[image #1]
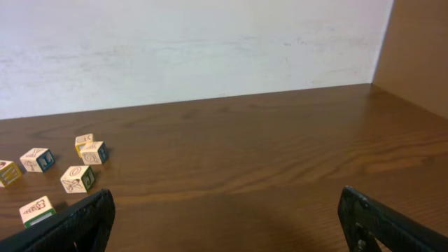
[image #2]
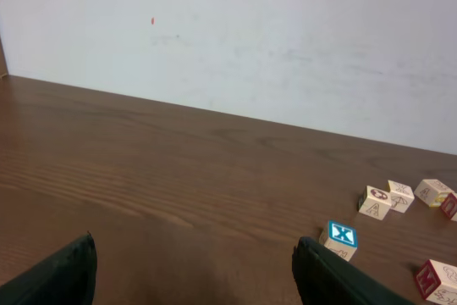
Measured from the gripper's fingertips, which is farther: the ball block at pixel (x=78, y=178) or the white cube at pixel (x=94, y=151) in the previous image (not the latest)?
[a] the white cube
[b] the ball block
a
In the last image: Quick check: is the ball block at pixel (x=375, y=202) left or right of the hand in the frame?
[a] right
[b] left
a
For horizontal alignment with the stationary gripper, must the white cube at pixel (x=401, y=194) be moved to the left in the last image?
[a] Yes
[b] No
a
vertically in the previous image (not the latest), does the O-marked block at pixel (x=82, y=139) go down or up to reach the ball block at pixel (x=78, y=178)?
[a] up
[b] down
b
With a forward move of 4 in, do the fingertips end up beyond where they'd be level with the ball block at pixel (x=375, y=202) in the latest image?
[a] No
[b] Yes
a
